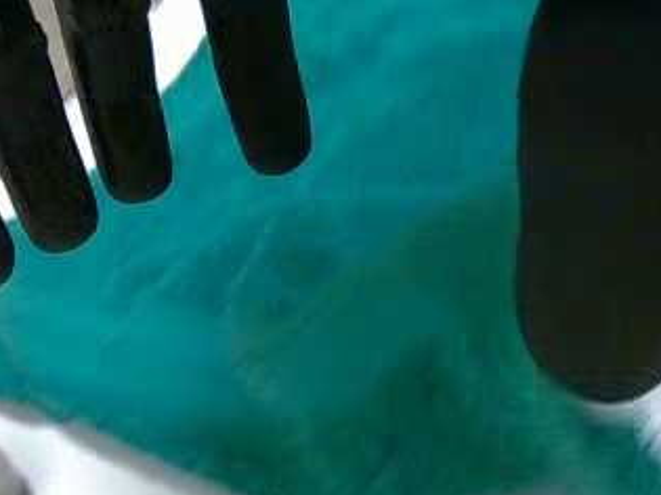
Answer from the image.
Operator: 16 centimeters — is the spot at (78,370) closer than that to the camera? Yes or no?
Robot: No.
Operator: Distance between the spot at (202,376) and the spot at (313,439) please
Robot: Roughly 6.7 centimeters.
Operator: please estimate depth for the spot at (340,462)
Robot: Roughly 21.2 centimeters.
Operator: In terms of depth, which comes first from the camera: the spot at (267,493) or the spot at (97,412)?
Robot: The spot at (267,493).
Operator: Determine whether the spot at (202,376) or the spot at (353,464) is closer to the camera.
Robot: The spot at (353,464).
